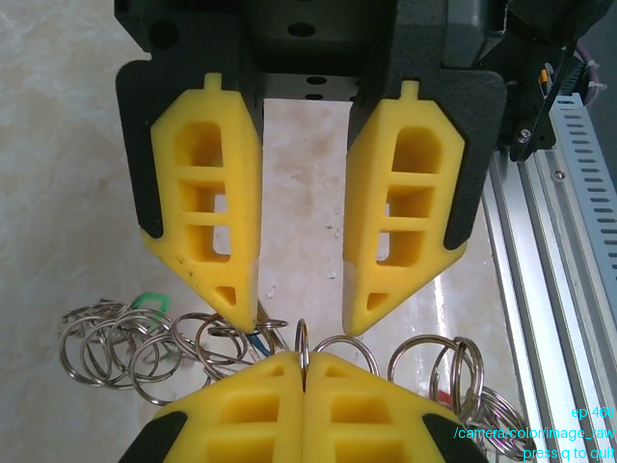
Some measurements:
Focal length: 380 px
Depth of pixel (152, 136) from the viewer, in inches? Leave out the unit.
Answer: 3.3
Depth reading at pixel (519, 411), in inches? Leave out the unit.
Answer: 11.3
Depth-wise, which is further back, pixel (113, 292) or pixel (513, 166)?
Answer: pixel (513, 166)
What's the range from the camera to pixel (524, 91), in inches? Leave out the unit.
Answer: 14.6
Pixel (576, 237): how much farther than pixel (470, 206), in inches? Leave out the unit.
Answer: 10.0
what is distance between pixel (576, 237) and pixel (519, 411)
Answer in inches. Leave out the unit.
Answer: 6.5
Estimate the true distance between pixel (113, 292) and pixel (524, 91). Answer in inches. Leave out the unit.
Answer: 16.8
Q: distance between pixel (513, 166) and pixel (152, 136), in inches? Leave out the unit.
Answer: 14.9
